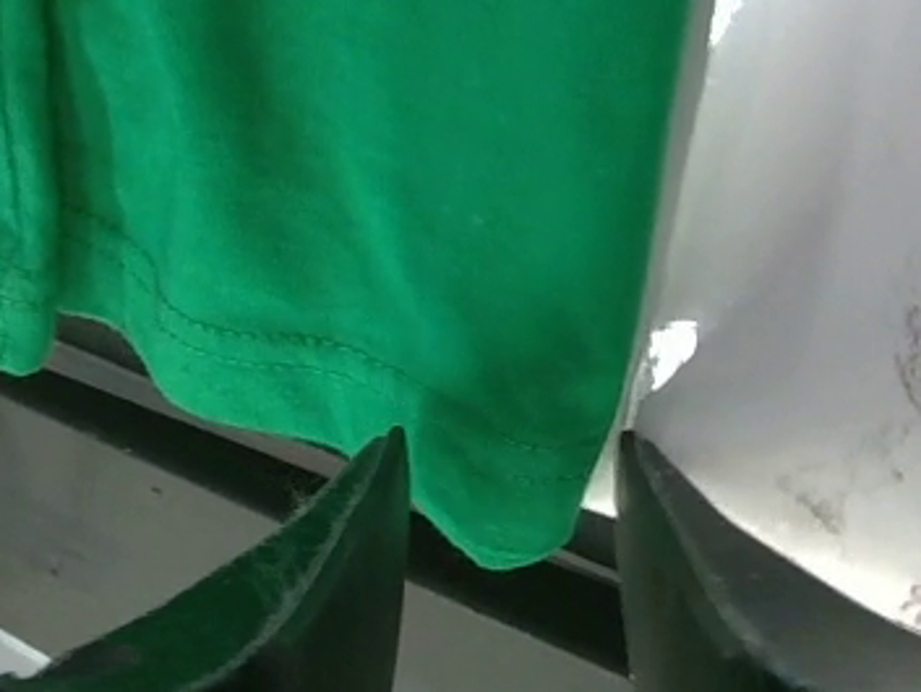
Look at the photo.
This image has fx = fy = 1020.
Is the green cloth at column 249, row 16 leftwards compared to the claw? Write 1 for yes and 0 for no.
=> 1
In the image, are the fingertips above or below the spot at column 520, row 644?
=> above
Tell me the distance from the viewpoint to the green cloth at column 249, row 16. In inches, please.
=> 5.1
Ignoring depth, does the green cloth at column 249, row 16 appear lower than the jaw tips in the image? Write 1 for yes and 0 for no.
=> 0
